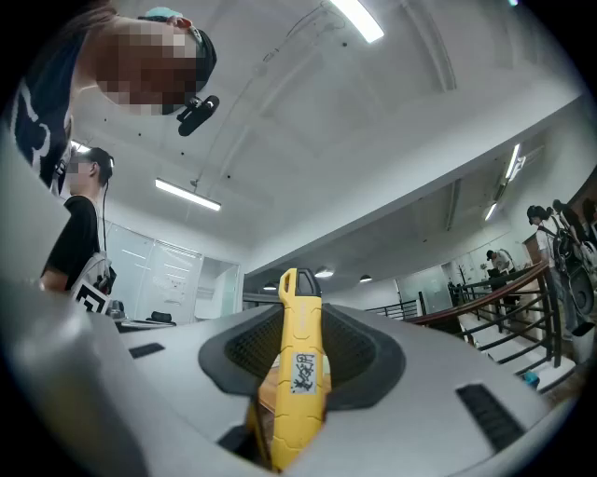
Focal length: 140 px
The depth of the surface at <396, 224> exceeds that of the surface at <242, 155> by 2.02 m.
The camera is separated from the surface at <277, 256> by 2.75 m.
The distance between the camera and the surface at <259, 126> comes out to 2.02 m.
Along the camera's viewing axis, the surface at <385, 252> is 6.41 m out.
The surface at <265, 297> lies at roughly 6.74 m from the camera.
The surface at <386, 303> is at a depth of 6.39 m.
